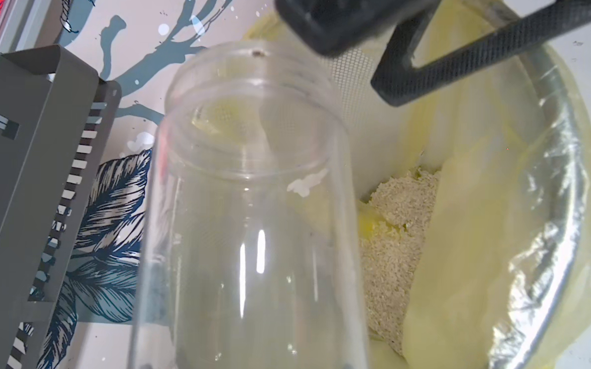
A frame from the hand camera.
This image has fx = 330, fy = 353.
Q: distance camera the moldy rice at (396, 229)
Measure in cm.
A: 40.2 centimeters
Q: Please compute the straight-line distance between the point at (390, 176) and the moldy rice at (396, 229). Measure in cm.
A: 6.5 centimeters
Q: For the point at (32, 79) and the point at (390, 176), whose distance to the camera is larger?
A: the point at (390, 176)
